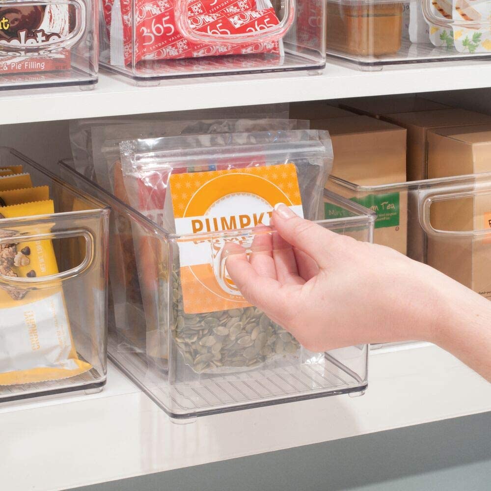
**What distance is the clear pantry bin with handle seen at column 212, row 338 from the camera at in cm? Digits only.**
84.5

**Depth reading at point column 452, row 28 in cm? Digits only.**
92.3

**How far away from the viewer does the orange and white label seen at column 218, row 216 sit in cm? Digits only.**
84.7

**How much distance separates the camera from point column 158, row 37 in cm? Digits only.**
85.5

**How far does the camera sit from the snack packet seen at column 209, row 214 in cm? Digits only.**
84.7

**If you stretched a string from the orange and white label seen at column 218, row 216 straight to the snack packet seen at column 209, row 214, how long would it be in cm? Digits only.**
0.7

